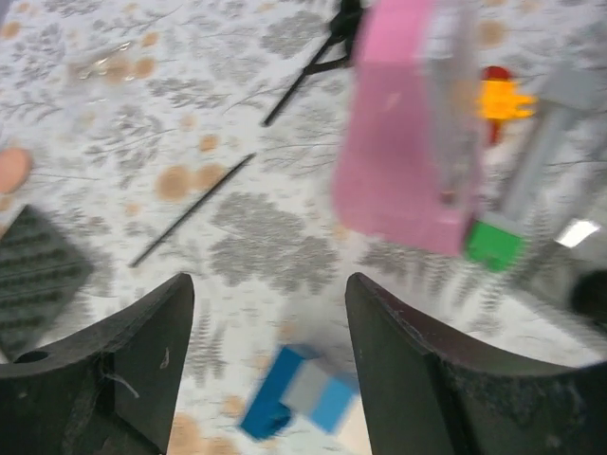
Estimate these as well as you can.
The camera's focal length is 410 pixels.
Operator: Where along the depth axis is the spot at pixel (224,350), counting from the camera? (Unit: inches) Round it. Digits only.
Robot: 14
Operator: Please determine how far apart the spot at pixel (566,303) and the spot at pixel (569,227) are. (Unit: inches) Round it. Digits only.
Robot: 2
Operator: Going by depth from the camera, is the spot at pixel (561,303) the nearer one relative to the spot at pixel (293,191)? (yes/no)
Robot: Yes
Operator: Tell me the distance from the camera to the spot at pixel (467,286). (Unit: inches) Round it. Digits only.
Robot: 13
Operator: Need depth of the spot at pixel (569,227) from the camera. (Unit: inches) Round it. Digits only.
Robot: 12
